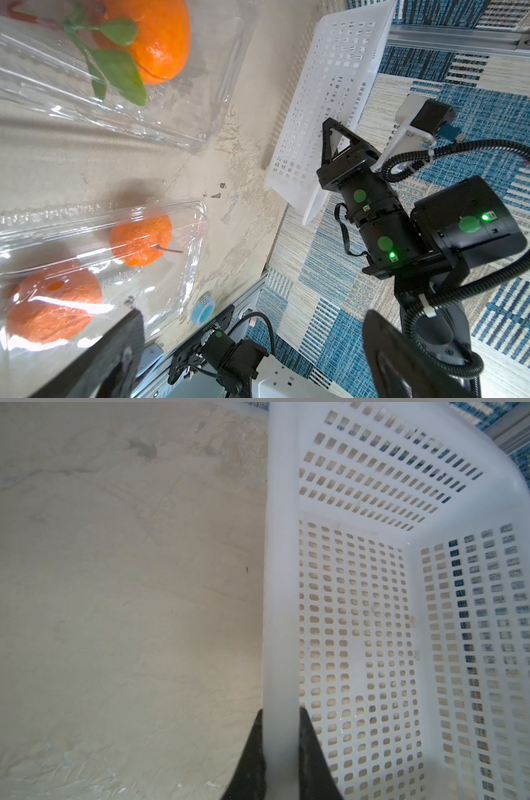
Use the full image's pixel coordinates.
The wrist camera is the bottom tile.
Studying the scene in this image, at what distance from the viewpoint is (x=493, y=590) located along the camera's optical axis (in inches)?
7.93

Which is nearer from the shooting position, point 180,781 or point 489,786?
point 180,781

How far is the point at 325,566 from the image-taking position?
0.225 meters

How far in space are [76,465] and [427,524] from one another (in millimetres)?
345

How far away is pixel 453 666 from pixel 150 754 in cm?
29.5

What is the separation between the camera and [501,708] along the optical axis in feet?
0.620

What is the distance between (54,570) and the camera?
17.1cm

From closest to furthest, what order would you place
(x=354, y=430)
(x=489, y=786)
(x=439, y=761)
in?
(x=354, y=430), (x=489, y=786), (x=439, y=761)

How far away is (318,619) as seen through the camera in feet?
0.699

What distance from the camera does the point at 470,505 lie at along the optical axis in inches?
8.51

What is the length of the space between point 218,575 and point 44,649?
127 mm

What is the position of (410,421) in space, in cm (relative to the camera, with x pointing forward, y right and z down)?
(15.7, 10.9, -12.5)

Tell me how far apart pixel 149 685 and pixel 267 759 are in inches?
5.48

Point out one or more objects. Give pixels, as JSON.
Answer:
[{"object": "white basket", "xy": [281, 575]}]

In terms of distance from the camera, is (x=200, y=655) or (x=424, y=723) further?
(x=424, y=723)

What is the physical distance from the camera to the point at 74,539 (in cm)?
17.8

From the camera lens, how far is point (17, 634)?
161 mm

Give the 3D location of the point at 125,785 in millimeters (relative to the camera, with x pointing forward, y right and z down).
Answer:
(164, -97, 120)
